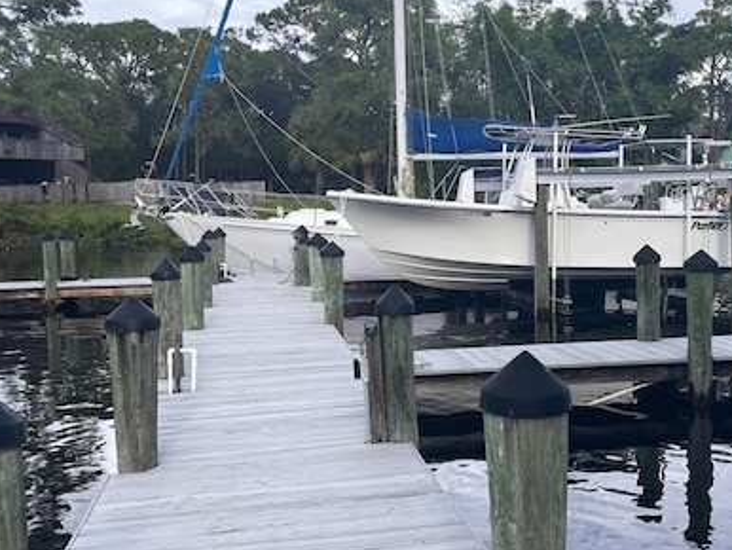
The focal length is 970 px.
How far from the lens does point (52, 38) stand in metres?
46.8

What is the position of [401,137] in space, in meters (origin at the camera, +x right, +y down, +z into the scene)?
(0.79, -3.05, 21.48)

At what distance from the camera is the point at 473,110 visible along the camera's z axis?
60.1 metres

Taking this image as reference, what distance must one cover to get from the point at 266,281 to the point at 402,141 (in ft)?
14.1

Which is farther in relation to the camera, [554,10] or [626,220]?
[554,10]

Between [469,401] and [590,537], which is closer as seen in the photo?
[590,537]

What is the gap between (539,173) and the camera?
70.3 ft

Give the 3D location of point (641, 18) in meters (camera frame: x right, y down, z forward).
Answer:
(19.43, -18.14, 66.95)

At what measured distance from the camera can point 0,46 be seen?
1829 inches

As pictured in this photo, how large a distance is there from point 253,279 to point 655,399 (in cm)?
1077

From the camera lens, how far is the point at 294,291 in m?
19.0

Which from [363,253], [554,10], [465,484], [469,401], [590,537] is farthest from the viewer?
[554,10]

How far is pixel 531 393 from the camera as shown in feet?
13.5

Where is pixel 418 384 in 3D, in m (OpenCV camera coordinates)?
(0.64, 1.34, 11.86)

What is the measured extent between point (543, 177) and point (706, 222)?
430 cm

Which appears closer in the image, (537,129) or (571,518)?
(571,518)

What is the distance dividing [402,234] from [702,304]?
34.4ft

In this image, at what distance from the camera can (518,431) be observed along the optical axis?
13.4 feet

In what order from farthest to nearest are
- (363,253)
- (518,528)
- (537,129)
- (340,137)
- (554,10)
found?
(554,10), (340,137), (363,253), (537,129), (518,528)

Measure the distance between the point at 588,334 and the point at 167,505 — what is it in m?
14.2

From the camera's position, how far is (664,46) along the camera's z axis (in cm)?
6391

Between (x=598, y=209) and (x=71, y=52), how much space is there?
43.5 meters

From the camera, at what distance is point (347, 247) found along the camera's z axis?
25.8m
